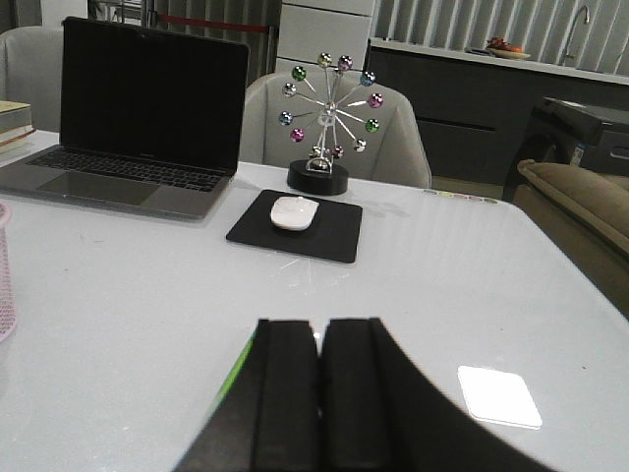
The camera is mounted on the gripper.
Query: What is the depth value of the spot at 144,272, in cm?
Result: Roughly 50.4cm.
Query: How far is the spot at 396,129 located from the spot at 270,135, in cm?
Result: Looks like 26.9cm.
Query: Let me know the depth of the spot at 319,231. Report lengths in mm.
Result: 658mm from the camera.
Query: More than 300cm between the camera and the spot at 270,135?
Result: No.
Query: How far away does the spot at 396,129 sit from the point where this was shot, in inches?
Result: Estimated at 39.8in.
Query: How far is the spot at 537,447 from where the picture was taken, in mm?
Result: About 359mm from the camera.
